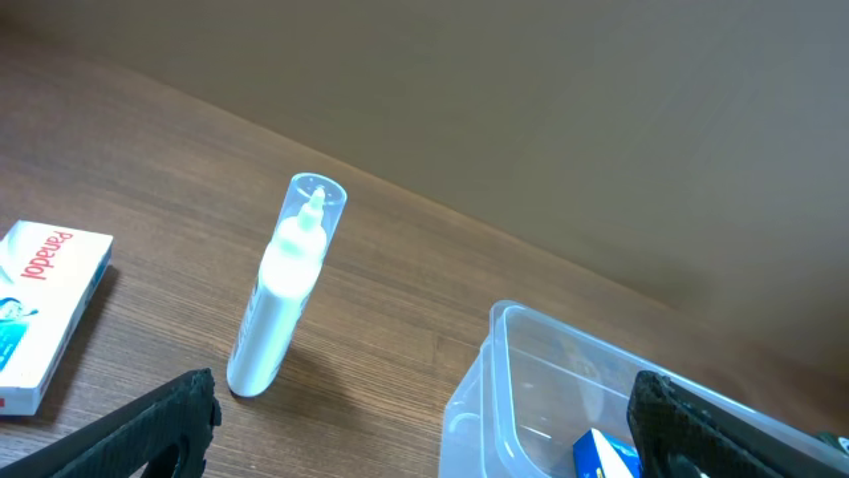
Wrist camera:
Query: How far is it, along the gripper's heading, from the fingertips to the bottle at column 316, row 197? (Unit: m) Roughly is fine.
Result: 0.14 meters
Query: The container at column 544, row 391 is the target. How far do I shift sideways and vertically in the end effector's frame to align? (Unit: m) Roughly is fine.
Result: 0.09 meters to the right; 0.16 meters down
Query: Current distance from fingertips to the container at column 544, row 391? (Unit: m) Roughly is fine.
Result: 0.25 meters
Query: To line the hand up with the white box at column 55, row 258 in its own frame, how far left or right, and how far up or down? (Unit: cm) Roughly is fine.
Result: 22 centimeters to the left; 5 centimeters down
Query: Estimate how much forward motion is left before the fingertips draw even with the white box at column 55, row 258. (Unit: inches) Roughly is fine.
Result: 6 inches
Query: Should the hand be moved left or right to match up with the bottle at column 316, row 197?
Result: left
